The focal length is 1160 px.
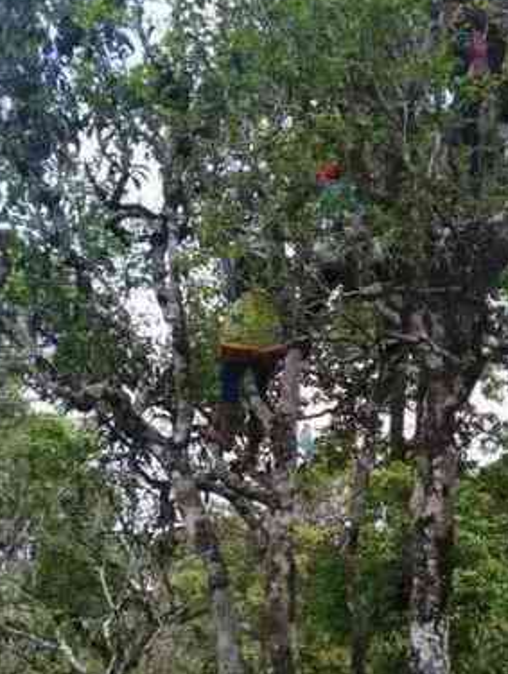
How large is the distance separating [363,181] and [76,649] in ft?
23.8

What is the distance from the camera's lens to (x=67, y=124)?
33.4ft

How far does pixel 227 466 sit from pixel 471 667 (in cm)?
393

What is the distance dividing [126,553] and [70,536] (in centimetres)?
215

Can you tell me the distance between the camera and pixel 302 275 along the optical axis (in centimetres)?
942

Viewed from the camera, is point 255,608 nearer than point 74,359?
No

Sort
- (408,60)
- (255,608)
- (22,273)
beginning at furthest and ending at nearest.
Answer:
(255,608) → (22,273) → (408,60)

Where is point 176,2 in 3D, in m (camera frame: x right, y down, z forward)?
(-0.65, -2.84, 9.88)

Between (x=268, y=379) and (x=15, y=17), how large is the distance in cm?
390

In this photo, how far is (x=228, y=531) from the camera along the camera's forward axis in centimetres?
1520

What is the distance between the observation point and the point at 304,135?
9146 mm

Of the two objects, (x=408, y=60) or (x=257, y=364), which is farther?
(x=257, y=364)

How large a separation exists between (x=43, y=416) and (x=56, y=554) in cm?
187

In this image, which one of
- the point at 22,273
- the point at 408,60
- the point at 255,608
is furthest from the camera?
the point at 255,608

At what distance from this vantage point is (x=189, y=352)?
10073 mm

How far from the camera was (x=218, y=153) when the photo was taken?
9944 mm

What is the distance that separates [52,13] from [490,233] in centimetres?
422

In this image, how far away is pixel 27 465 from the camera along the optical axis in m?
15.3

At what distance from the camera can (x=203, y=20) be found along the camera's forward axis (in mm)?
9783

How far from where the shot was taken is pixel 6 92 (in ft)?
33.5

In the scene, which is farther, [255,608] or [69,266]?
[255,608]

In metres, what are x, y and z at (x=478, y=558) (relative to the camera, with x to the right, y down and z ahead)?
(2.42, 2.40, 12.51)

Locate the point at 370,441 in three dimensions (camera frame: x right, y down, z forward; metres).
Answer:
(1.06, 0.95, 10.54)
